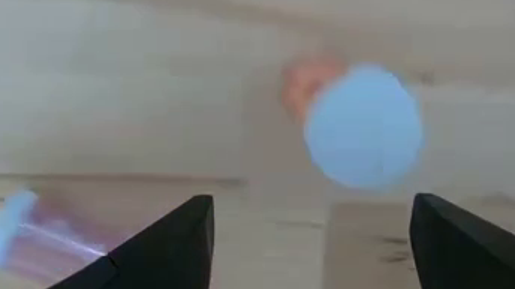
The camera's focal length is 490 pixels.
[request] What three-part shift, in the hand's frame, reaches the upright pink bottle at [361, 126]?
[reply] Right by 10 millimeters, then up by 19 millimeters, then forward by 6 millimeters
